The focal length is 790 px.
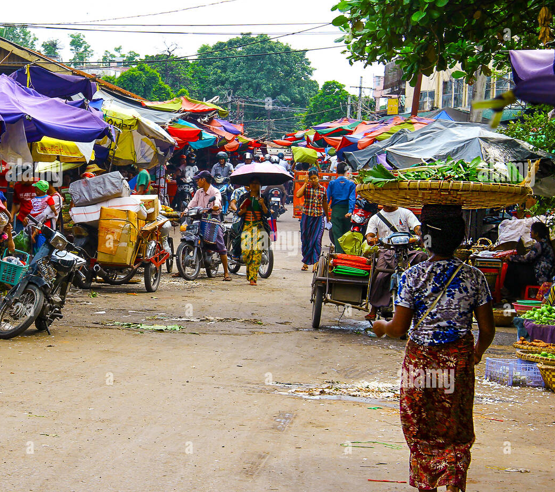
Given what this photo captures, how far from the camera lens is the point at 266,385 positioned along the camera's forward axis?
24.7ft

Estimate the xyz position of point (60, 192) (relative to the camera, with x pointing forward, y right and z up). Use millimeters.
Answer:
(15208, -4202, 1037)

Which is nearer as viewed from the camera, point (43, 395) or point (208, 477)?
point (208, 477)

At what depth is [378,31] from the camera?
7.09 meters

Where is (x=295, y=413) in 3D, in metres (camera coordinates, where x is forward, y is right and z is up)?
(6.50, 0.15, -1.40)

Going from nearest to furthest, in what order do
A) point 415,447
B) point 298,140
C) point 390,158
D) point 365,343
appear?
1. point 415,447
2. point 365,343
3. point 390,158
4. point 298,140

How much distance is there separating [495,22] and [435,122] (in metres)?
9.44

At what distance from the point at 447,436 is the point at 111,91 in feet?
80.3

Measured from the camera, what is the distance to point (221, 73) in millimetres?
70816

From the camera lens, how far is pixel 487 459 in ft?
18.1

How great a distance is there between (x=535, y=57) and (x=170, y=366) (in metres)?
4.62

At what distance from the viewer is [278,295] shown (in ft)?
46.7

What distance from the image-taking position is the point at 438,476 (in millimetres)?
4057

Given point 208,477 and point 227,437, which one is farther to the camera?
point 227,437

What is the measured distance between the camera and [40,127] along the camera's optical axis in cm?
1036

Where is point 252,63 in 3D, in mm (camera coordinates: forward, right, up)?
(72250, -2331, 16666)

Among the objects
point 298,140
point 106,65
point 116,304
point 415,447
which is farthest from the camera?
point 106,65

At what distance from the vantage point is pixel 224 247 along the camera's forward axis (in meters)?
15.9

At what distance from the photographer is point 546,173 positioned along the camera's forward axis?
11.0 meters

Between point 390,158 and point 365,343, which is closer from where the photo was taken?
point 365,343

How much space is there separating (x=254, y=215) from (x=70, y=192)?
3.60 m

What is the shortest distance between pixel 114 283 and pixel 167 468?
32.1 ft

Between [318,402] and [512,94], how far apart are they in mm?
4910
